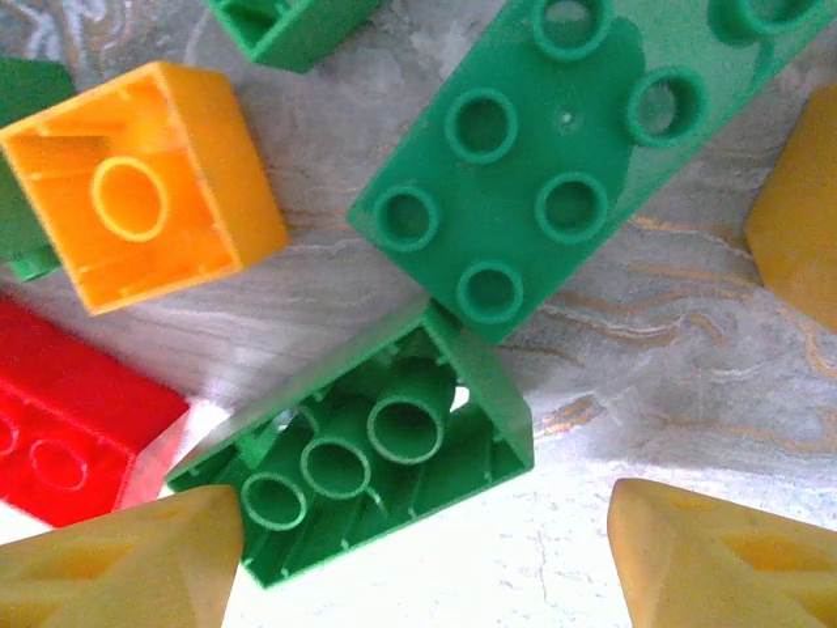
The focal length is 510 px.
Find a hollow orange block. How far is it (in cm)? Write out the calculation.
Location: (137, 183)
Edge pixels: (46, 233), (251, 141)
Size in the image = √((251 − 46)² + (233 − 141)²) = 225 px
Physical size ≈ 3.6 cm
Distance from the camera = focal length × physical size ÷ size in the image = 510 × 3.6 ÷ 225 = 8.2 cm
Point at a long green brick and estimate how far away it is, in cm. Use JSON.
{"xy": [549, 157], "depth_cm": 7.0}
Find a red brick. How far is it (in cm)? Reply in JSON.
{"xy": [66, 419], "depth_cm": 9.7}
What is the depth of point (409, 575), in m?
0.126
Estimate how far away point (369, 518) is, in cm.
9.9
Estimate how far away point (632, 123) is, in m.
0.064
